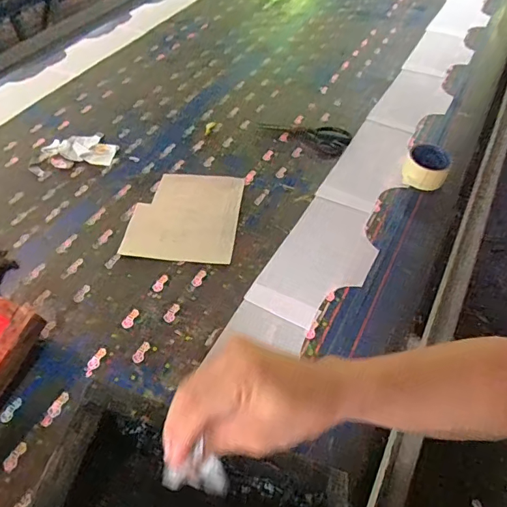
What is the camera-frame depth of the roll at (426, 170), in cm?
86.3
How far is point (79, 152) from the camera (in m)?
0.931
